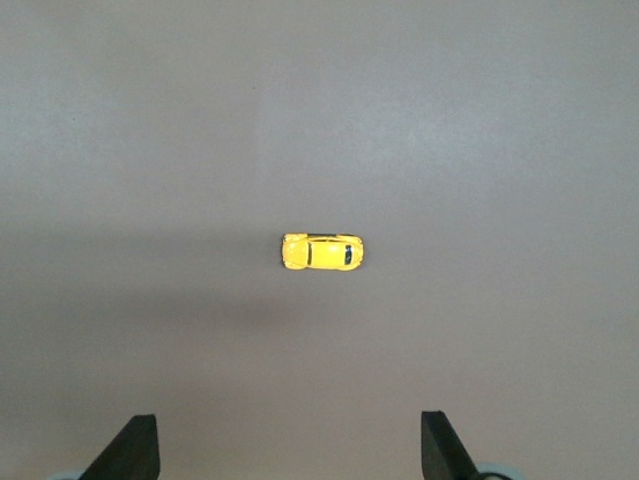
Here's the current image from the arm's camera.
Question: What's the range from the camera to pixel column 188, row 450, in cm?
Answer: 65.4 cm

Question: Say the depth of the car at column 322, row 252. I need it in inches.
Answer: 22.4 in

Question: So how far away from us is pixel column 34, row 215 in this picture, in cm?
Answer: 61.0 cm

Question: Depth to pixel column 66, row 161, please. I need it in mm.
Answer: 597 mm

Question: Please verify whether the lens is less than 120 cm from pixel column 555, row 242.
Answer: Yes

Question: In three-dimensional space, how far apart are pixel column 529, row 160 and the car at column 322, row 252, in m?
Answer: 0.292 m

